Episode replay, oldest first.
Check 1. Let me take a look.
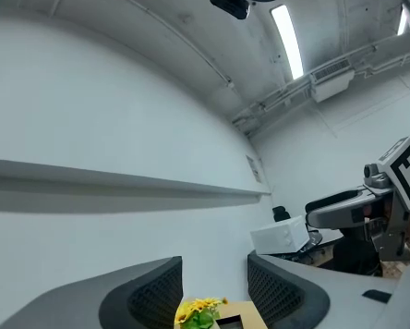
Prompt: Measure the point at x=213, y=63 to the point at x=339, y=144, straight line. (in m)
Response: Straight line: 2.69 meters.

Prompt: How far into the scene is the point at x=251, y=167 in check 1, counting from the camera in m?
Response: Around 2.34 meters.

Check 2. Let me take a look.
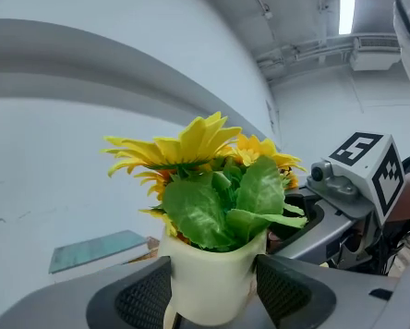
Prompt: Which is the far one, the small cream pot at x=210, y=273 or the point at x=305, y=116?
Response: The point at x=305, y=116 is deeper.

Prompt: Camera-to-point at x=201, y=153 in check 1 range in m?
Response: 1.30 meters from the camera.

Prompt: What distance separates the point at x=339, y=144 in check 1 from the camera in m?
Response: The point at x=339, y=144 in check 1 sits about 2.06 meters away.

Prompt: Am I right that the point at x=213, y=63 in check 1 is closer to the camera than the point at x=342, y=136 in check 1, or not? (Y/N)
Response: Y

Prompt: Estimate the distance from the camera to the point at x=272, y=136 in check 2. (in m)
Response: Around 1.88 meters.

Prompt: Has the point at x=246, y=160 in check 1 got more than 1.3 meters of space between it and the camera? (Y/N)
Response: Y

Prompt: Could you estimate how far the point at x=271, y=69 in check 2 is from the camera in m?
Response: Roughly 2.28 meters from the viewpoint.

